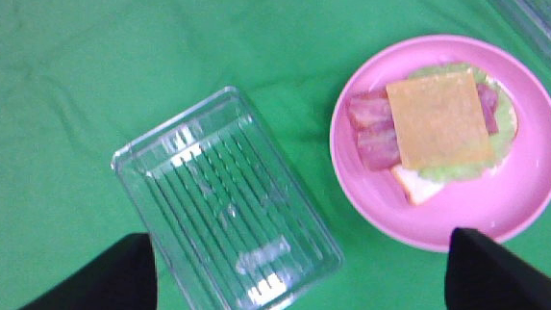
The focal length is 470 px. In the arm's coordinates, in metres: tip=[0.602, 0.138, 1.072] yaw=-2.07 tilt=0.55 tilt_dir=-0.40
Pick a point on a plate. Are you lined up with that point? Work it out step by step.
Plate: at (498, 203)
Going straight down, the gripper lands at: (312, 238)
Offset right in the image ≈ 0.173 m
Offset up in the image ≈ 0.035 m
Image right, in the arm's axes = (cos(yaw), sin(yaw)) = (cos(-2.07), sin(-2.07)) = (-0.479, -0.878)
Image up, in the arm's axes = (-sin(yaw), cos(yaw)) = (0.878, -0.479)
Move = offset right · image right + offset up · image up = 0.173 · (-0.479, -0.878) + 0.035 · (0.878, -0.479) = (-0.052, -0.169) m
Target = tip + move = (0.602, 0.138) + (-0.052, -0.169) = (0.550, -0.031) m
Distance to move = √((-0.052)² + (-0.169)²) = 0.177 m
Lined up (within 0.02 m)? 0.177 ≥ 0.02, so no
